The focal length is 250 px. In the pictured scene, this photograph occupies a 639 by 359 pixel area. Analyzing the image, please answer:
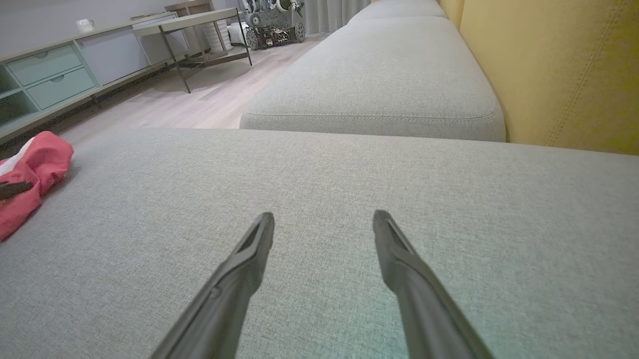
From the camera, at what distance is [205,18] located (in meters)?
1.750

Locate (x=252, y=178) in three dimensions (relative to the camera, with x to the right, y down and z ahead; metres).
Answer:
(-0.072, -0.022, 0.265)

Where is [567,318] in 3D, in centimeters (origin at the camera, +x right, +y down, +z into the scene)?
(14.0, 6.7, 13.0)

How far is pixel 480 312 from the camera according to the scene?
138mm

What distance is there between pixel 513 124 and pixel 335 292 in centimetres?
49.2

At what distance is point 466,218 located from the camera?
190mm

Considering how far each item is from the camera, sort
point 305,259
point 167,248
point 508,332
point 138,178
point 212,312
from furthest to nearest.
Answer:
point 138,178 > point 167,248 > point 305,259 > point 508,332 > point 212,312

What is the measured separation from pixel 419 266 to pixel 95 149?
21.33 inches

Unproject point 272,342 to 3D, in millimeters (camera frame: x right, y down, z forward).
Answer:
(-27, 83, 141)

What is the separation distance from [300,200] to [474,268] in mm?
144

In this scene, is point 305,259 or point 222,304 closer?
point 222,304

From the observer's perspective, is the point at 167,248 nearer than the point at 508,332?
No

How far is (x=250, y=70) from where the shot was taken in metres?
2.179

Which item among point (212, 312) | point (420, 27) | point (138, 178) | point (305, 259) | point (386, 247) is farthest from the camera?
point (420, 27)

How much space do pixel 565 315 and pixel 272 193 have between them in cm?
22.7

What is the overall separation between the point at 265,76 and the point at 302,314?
2.158 meters

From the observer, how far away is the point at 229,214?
0.738 ft

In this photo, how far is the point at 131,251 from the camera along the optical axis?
208 mm

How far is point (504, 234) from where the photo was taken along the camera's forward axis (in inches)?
6.91

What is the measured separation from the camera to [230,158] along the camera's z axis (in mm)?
312

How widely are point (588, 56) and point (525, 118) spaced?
0.128m

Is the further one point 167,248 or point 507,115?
point 507,115

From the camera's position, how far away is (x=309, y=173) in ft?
0.854
